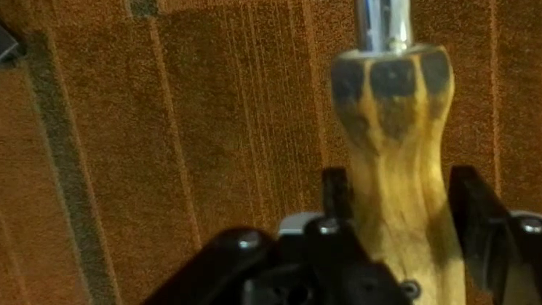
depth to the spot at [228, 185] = 40.8 inches.
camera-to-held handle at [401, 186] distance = 5.2 inches.
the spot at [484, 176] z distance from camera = 41.8 inches.
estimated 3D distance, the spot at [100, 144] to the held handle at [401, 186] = 36.6 inches.
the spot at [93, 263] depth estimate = 41.9 inches.
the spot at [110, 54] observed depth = 37.5 inches.
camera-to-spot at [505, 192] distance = 42.3 inches.
